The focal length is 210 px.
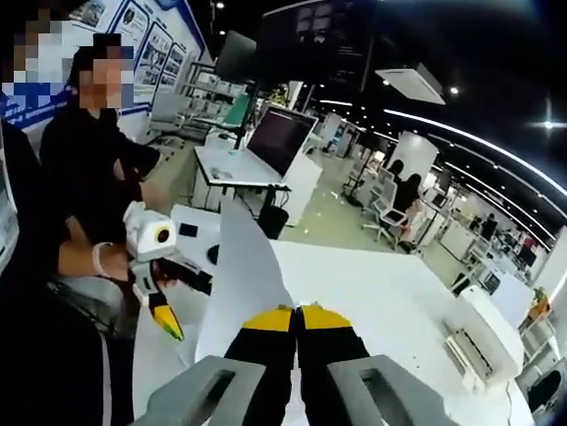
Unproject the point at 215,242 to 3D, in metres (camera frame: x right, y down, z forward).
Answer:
(-0.184, 0.079, 0.536)

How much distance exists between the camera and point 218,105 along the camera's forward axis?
4.06 metres

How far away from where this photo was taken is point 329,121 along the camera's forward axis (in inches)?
186.88

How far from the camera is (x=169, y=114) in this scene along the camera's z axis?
9.723 feet

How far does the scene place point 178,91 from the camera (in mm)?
3443

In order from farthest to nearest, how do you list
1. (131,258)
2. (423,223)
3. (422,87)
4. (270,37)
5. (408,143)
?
1. (408,143)
2. (423,223)
3. (422,87)
4. (270,37)
5. (131,258)

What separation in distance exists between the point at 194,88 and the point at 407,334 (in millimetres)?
5446

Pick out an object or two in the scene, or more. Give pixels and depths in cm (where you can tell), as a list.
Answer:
- white desk (373, 289): 58.7 cm
- seated person (88, 171)
- white paper sheet (238, 274)

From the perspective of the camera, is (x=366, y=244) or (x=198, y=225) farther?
(x=366, y=244)

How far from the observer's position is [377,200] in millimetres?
3004

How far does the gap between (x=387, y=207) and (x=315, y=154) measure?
2674mm

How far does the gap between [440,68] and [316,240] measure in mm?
2936

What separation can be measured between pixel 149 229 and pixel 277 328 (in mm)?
251

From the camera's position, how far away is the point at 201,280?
0.30 metres

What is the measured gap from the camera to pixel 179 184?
2.30 metres

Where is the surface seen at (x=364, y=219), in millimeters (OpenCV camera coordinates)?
(1503, 129, 3660)

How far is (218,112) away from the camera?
4129 mm

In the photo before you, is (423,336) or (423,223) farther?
(423,223)
